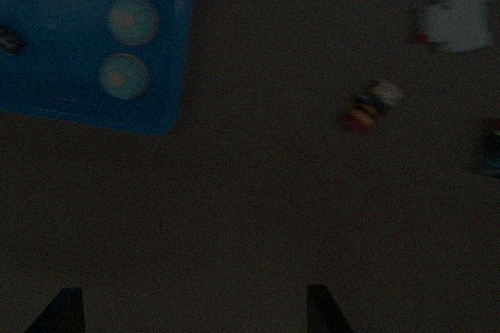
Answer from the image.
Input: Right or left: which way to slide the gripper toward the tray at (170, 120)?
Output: left
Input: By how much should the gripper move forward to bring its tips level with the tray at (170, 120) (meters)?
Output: about 0.381 metres
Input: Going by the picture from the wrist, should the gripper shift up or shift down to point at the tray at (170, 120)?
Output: up
